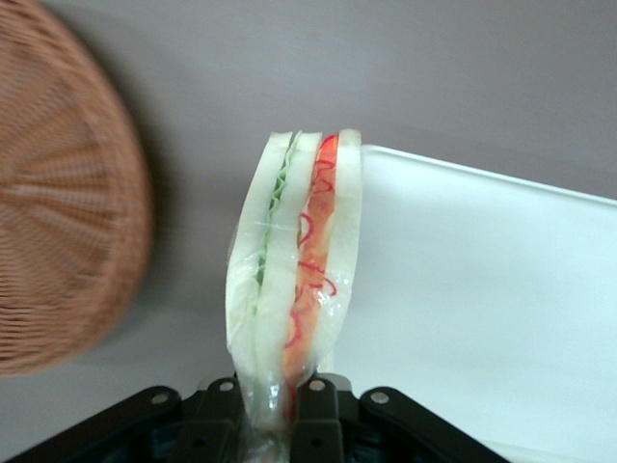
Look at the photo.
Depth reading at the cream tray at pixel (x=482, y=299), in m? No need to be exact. Approx. 0.32 m
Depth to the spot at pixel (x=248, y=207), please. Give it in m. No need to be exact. Approx. 0.15 m
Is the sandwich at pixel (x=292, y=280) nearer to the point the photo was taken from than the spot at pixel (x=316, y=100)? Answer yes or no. Yes
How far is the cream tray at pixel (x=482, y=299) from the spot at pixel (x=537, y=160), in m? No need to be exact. Approx. 0.12 m
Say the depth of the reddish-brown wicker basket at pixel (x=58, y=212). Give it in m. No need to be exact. Approx. 0.29 m
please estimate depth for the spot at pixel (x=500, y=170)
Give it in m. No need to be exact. Approx. 0.29 m
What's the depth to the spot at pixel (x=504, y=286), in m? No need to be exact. Approx. 0.31 m
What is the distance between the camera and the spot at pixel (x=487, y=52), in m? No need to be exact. Approx. 0.27 m
